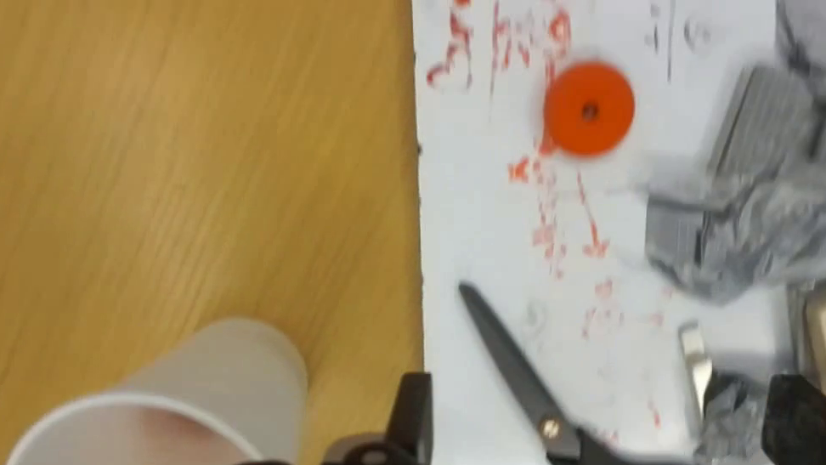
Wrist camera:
required jaw opening for the round orange block at column 588, row 96:
1.4 inches
the round orange block at column 588, row 96 depth value:
9.9 inches
the white cup at column 116, row 464 → the round orange block at column 588, row 96 length:
9.2 inches
depth of the white cup at column 116, row 464:
9.4 inches
